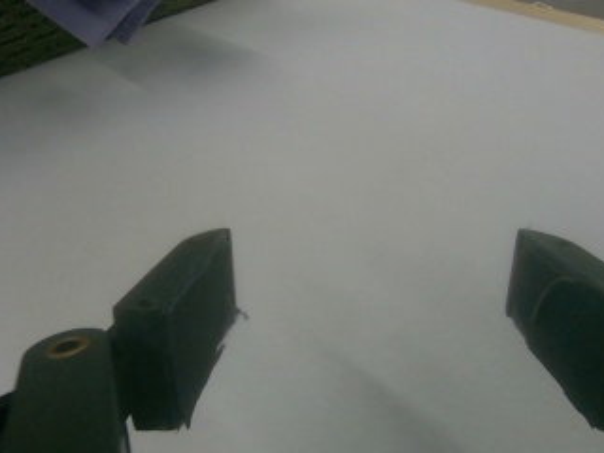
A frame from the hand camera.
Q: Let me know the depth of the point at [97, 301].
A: 7.4 inches
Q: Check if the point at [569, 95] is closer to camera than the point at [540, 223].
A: nope
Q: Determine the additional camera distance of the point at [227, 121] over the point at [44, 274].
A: 3.0 inches
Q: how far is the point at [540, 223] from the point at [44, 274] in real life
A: 9.4 inches
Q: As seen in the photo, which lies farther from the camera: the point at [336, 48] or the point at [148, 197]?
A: the point at [336, 48]
